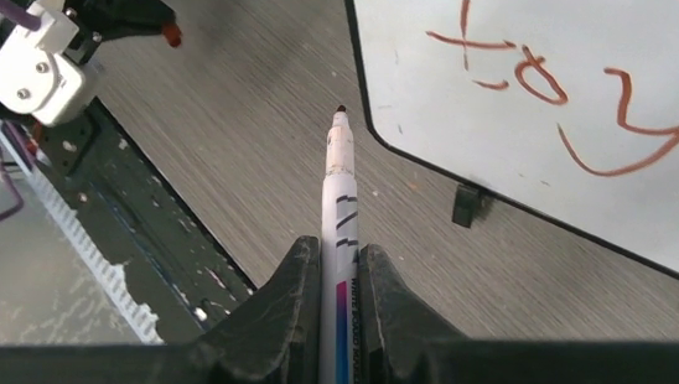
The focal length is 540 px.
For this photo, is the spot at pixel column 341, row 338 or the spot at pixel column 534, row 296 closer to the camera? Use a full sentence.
The nearer to the camera, of the spot at pixel column 341, row 338 and the spot at pixel column 534, row 296, is the spot at pixel column 341, row 338.
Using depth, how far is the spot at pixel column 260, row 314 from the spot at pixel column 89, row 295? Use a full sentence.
The actual distance between the spot at pixel column 260, row 314 and the spot at pixel column 89, row 295 is close to 50.6cm.
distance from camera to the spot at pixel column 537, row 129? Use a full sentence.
In this image, the depth of the spot at pixel column 537, row 129 is roughly 25.9cm.
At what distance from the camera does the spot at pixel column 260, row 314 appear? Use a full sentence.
The scene depth at the spot at pixel column 260, row 314 is 9.2cm.
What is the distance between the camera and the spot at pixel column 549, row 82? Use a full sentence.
From the lens, the spot at pixel column 549, row 82 is about 23.4cm away.
